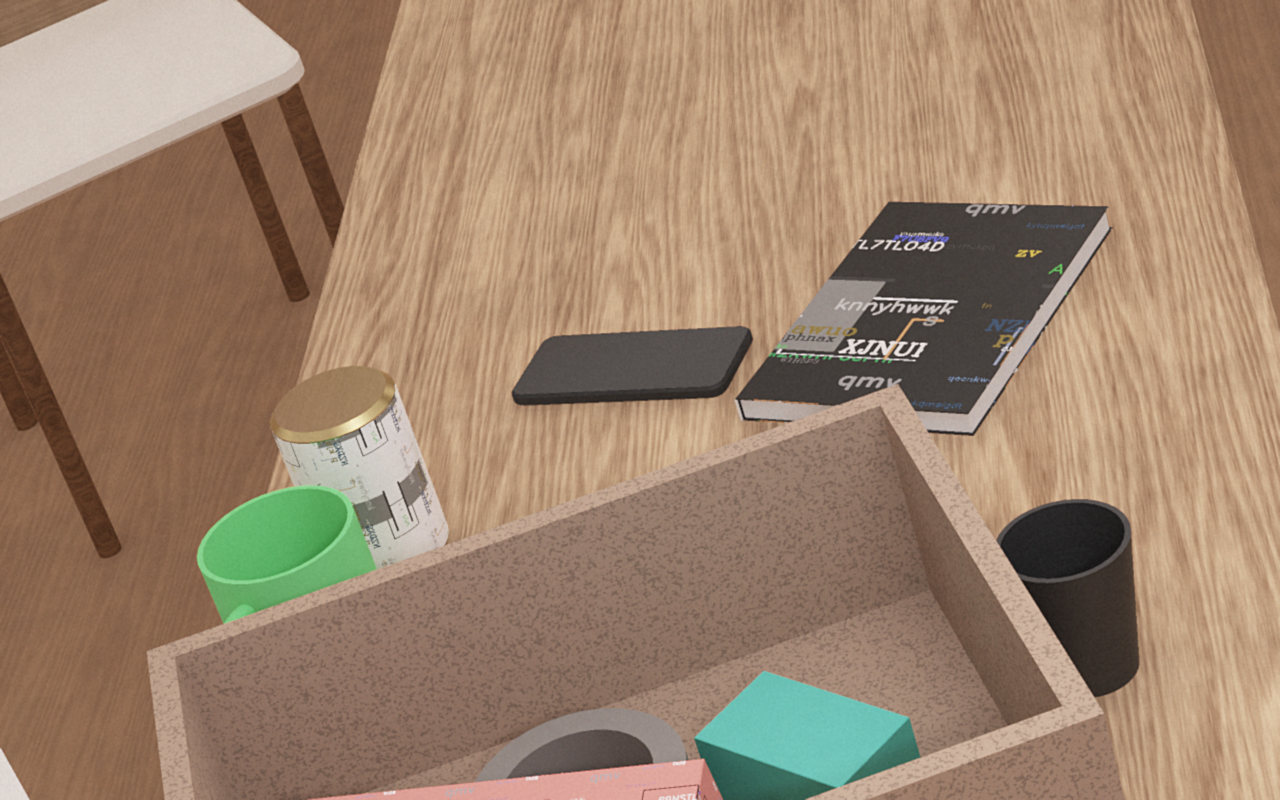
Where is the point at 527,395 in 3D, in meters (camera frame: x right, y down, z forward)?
(-0.069, -0.003, 1.796)

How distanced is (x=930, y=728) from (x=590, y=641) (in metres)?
0.18

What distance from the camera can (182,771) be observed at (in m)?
1.36

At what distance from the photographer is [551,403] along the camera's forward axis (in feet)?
5.88

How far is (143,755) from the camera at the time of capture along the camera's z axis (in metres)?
2.98

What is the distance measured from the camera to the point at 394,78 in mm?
2277

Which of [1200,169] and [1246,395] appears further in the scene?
[1200,169]

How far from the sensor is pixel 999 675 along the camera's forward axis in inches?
54.51

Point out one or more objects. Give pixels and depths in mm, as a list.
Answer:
- cup (1081, 584): 1375 mm
- can (362, 457): 1626 mm

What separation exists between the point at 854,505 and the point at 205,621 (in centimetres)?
178.0

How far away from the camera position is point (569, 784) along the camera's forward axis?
1.33 meters

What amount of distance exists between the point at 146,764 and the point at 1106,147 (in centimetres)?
145.4

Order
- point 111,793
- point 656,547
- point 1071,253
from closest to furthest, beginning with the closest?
1. point 656,547
2. point 1071,253
3. point 111,793

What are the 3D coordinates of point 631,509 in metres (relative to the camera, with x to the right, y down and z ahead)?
(-0.004, 0.055, 1.464)

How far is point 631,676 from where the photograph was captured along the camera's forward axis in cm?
151.1

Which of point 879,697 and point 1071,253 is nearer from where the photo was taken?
point 879,697

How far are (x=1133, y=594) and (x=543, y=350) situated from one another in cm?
53.9

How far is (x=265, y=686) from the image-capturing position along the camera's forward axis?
1.47 meters
